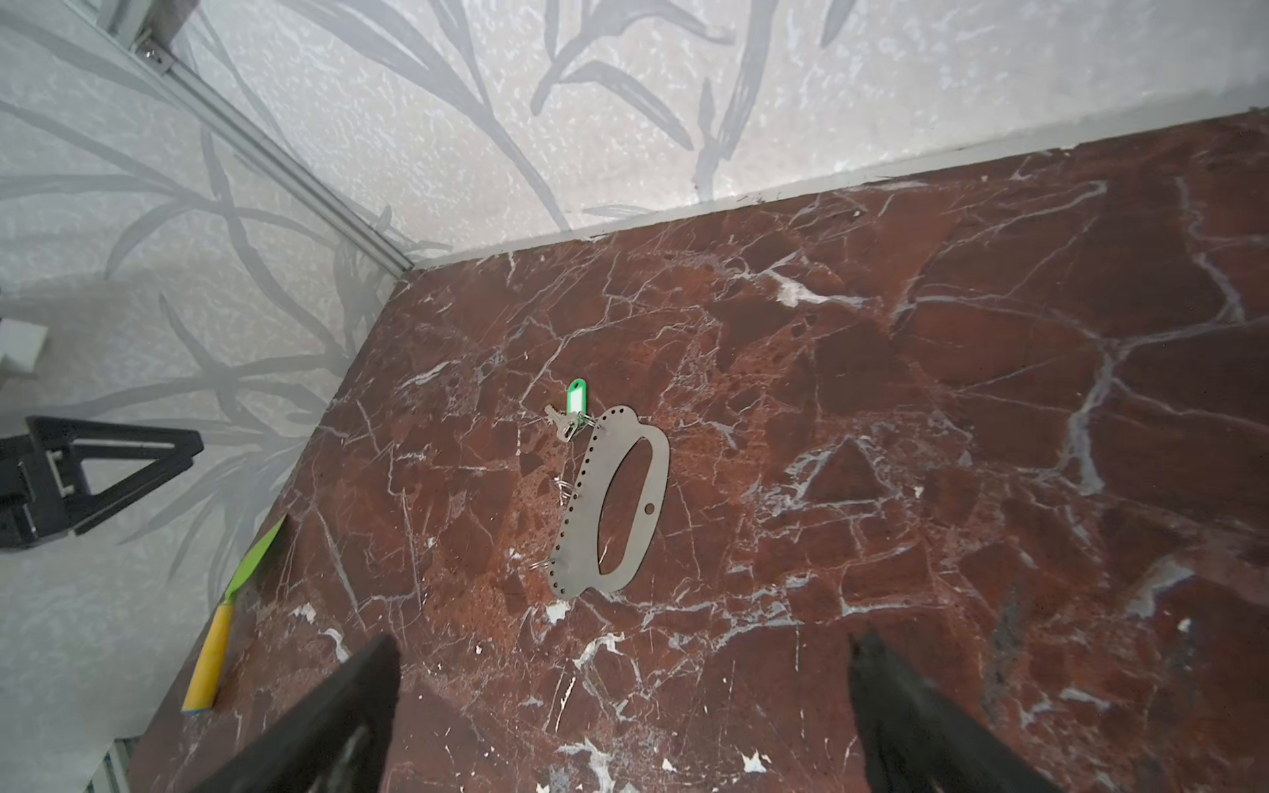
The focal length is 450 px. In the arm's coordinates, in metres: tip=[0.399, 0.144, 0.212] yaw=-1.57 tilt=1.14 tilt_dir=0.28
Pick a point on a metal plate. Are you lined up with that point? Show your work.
Metal plate: pixel (618, 431)
Spot straight below the gripper: (804, 694)
Error right in the picture ≈ -0.110 m
Error up in the picture ≈ 0.182 m
Picture right, in the arm's axes = (cos(yaw), sin(yaw)) = (cos(-1.57), sin(-1.57)) = (0.001, -1.000)
Picture up, in the arm's axes = (-sin(yaw), cos(yaw)) = (1.000, 0.001)
Move = error right × picture right + error up × picture up = -0.110 × (0.001, -1.000) + 0.182 × (1.000, 0.001) = (0.182, 0.110) m
Target = tip + move = (0.399, 0.144) + (0.182, 0.110) = (0.581, 0.254) m
Distance to move = √(0.182² + 0.110²) = 0.213 m
Lined up (within 0.02 m)? 0.213 ≥ 0.02, so no
